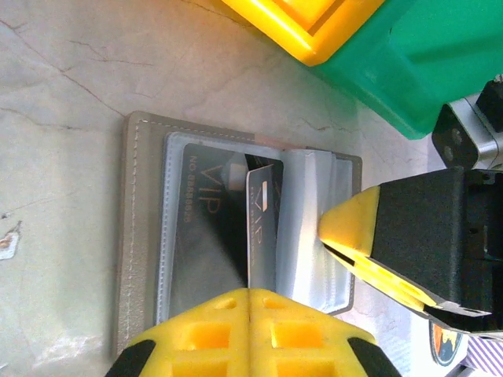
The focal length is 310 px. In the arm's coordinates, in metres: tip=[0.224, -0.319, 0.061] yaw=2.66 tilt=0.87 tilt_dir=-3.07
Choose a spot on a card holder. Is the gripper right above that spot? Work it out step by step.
Card holder: at (141, 236)
Where the gripper would land: (187, 281)
Offset right in the picture: about -0.016 m
Offset up in the picture: about 0.019 m
Picture right, in the arm's axes = (cos(yaw), sin(yaw)) = (cos(2.66), sin(2.66)) = (-0.886, 0.463)
Picture up, in the arm's axes = (-sin(yaw), cos(yaw)) = (-0.463, -0.886)
Move = offset right * picture right + offset up * picture up = -0.016 * (-0.886, 0.463) + 0.019 * (-0.463, -0.886) = (0.005, -0.024) m
Target = tip + move = (0.224, -0.319) + (0.005, -0.024) = (0.229, -0.343) m
Distance to move = sqrt(0.005^2 + (-0.024)^2) = 0.025 m
Lined up (within 0.02 m)? 0.025 >= 0.02, so no
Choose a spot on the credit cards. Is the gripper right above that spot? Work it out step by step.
Credit cards: at (263, 228)
Where the gripper would land: (187, 281)
Offset right in the picture: about 0.038 m
Offset up in the picture: about 0.016 m
Picture right, in the arm's axes = (cos(yaw), sin(yaw)) = (cos(2.66), sin(2.66)) = (-0.886, 0.463)
Picture up, in the arm's axes = (-sin(yaw), cos(yaw)) = (-0.463, -0.886)
Move = offset right * picture right + offset up * picture up = 0.038 * (-0.886, 0.463) + 0.016 * (-0.463, -0.886) = (-0.041, 0.003) m
Target = tip + move = (0.224, -0.319) + (-0.041, 0.003) = (0.183, -0.316) m
Distance to move = sqrt((-0.041)^2 + 0.003^2) = 0.041 m
Lined up (within 0.02 m)? 0.041 >= 0.02, so no
